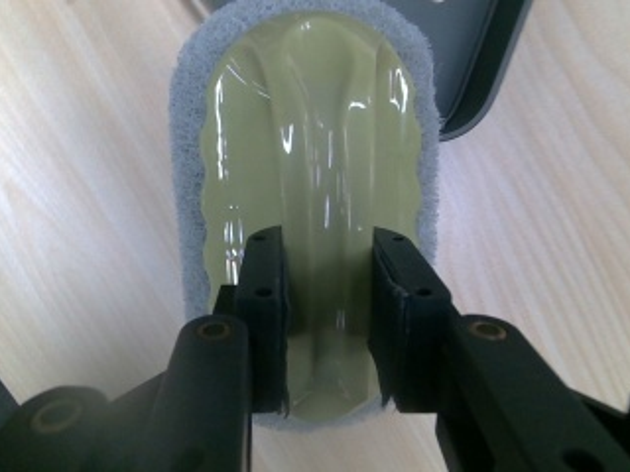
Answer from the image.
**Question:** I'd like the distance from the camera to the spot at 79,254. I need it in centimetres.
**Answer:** The camera is 22.0 centimetres from the spot at 79,254.

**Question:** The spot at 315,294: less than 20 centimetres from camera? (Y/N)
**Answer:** Y

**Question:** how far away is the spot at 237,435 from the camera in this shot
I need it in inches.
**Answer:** Close to 2.0 inches.

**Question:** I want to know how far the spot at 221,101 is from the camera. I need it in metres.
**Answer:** It's 0.095 metres away.

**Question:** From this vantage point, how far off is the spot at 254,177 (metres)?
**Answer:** It's about 0.097 metres away.

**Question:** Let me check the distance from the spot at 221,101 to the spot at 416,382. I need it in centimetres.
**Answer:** 7.1 centimetres

